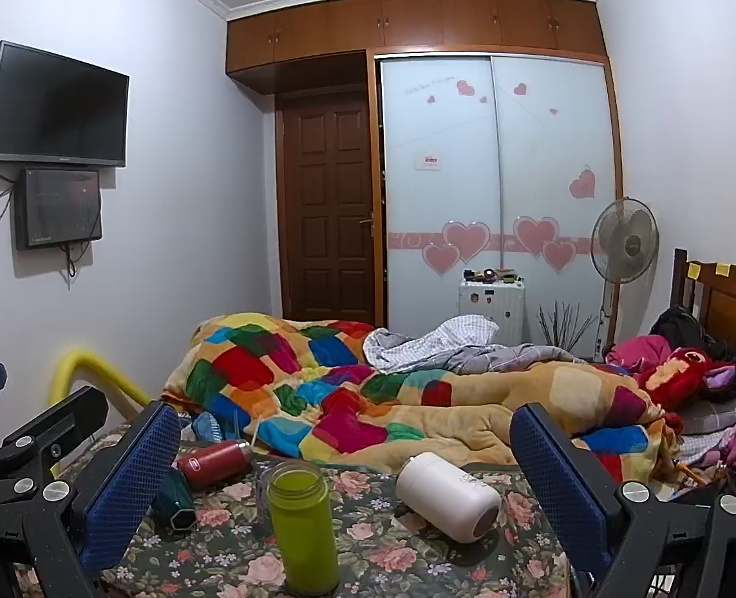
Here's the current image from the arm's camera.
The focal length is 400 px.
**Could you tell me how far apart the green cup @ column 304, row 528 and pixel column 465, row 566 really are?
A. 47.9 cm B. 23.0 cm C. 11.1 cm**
B

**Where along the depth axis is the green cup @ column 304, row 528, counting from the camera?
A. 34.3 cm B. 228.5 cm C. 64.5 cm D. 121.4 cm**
A

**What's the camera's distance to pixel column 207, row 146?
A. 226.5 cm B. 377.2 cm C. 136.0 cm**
A

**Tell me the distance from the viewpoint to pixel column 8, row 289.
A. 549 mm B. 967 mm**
B

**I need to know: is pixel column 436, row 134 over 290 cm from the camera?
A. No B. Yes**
A

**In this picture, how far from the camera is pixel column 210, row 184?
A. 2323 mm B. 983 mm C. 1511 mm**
A

